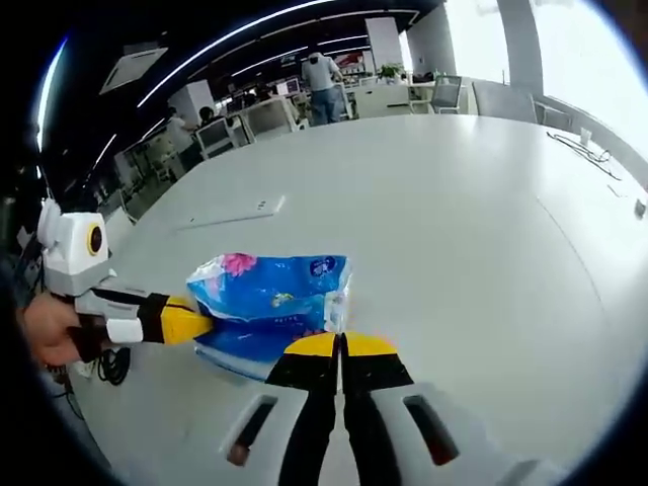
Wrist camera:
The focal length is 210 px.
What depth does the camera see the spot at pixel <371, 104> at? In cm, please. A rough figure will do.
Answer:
241
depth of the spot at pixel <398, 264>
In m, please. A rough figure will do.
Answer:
0.21
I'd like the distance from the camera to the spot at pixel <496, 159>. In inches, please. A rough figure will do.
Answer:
13
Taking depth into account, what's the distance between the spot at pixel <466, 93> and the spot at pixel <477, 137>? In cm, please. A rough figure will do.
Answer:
271
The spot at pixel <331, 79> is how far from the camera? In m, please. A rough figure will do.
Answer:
2.06
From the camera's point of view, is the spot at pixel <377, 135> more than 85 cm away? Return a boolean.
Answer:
false
